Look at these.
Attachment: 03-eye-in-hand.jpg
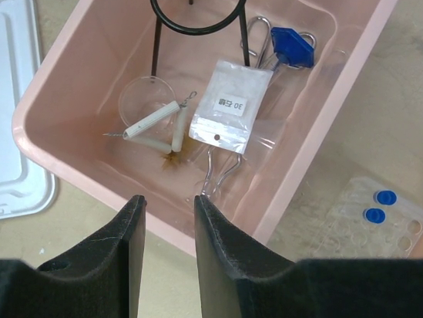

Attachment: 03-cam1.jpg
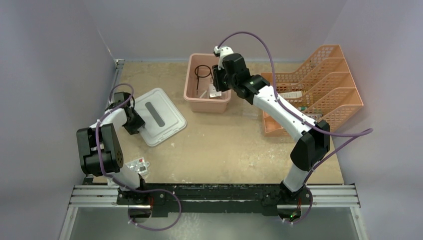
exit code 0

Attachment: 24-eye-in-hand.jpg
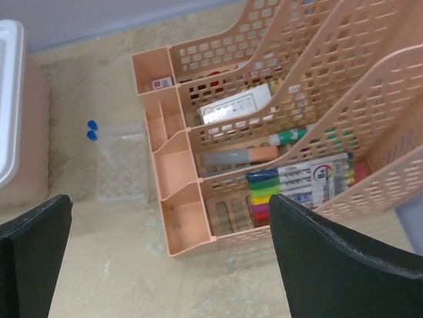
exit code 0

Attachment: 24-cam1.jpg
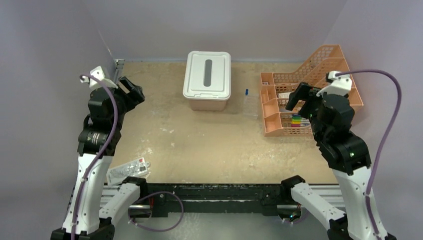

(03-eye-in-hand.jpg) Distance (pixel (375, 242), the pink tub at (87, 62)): 349 millimetres
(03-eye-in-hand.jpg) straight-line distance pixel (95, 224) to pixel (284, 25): 319 millimetres
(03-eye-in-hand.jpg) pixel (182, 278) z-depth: 371 millimetres
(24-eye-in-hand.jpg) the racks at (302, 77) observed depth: 445 millimetres
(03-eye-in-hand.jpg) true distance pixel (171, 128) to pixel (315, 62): 168 millimetres
